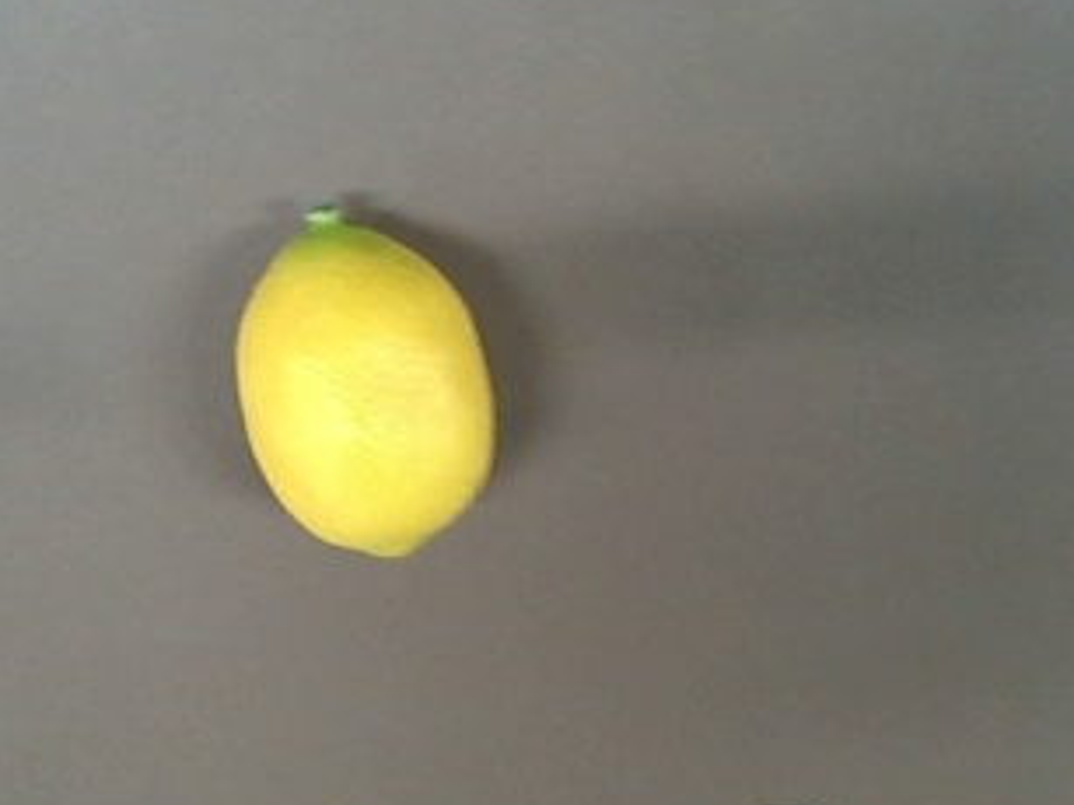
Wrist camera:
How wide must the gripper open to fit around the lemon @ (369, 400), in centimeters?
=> 7.7
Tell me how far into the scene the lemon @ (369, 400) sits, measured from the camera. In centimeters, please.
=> 33.3
